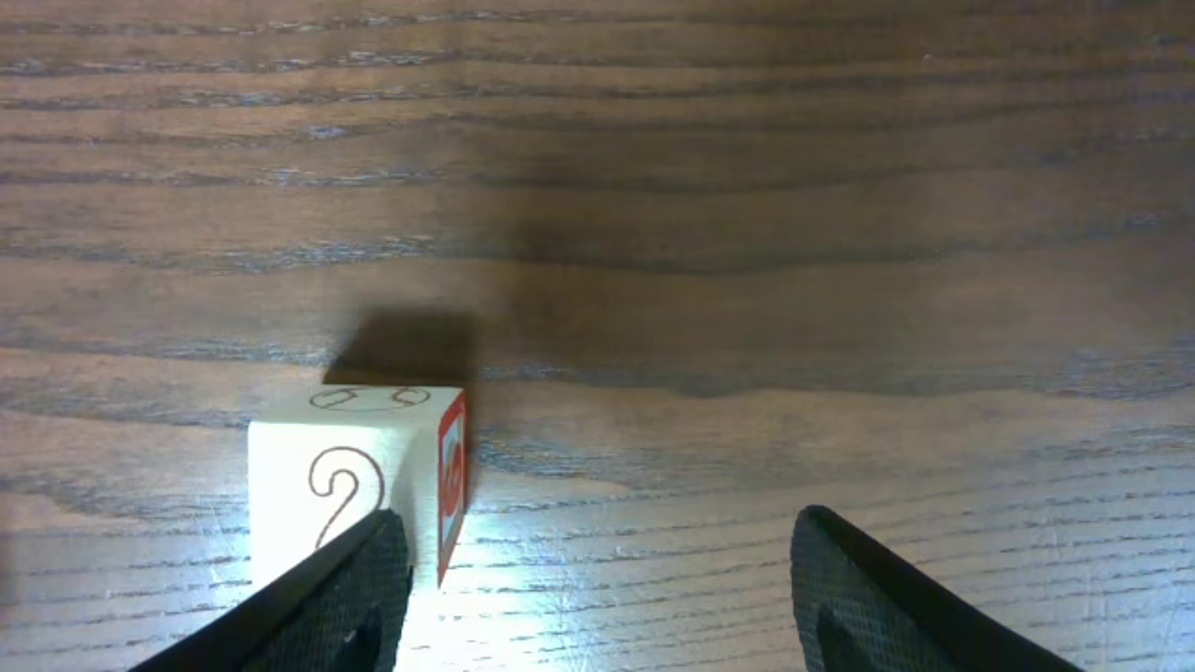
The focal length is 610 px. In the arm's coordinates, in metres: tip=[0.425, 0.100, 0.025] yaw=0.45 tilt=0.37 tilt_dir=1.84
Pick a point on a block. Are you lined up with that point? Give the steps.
Block: at (355, 447)
Going straight down, the gripper lands at: (580, 486)
Offset right in the picture ≈ -0.037 m
Offset up in the picture ≈ 0.017 m
Picture right, in the arm's axes = (cos(yaw), sin(yaw)) = (cos(0.45), sin(0.45)) = (0.900, 0.435)
Picture up, in the arm's axes = (-sin(yaw), cos(yaw)) = (-0.435, 0.900)
Move = offset right × picture right + offset up × picture up = -0.037 × (0.900, 0.435) + 0.017 × (-0.435, 0.900) = (-0.041, -0.001) m
Goal = tip + move = (0.425, 0.100) + (-0.041, -0.001) = (0.384, 0.099) m
Distance to move = √((-0.041)² + (-0.001)²) = 0.041 m
Lined up (within 0.02 m)? 0.041 ≥ 0.02, so no
